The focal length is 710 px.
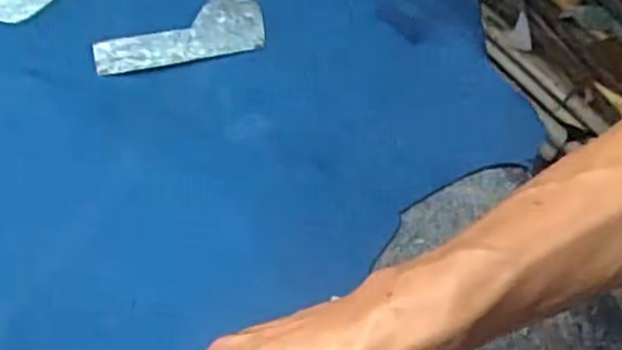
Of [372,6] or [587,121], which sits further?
[587,121]

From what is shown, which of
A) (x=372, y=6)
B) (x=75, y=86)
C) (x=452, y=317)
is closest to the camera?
(x=452, y=317)

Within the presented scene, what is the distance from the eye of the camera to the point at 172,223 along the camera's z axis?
463mm

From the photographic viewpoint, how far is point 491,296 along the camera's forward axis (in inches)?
11.83

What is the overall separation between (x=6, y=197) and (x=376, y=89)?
0.276 metres

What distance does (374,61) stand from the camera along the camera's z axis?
55.4 cm

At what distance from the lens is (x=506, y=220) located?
1.042 feet

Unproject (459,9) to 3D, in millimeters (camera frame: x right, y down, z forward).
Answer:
(123, -137, 591)

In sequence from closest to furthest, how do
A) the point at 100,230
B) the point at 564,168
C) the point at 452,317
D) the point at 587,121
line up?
the point at 452,317 < the point at 564,168 < the point at 100,230 < the point at 587,121

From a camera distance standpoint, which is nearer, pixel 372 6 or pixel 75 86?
pixel 75 86

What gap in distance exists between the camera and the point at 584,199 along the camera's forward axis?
1.022 ft

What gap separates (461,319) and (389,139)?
9.35 inches

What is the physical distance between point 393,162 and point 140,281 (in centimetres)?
19.3

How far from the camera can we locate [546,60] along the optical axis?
1791 millimetres

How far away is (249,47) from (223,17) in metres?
0.034

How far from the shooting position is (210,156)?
496mm

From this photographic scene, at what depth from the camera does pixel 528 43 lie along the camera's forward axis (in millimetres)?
1812

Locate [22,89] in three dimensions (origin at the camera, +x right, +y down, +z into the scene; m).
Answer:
(-0.205, -0.061, 0.496)

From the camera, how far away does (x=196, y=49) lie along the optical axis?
0.542 m

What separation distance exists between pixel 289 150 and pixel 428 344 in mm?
239

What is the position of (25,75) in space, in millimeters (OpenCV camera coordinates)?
(-205, -72, 503)

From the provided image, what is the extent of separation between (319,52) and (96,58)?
0.557 feet
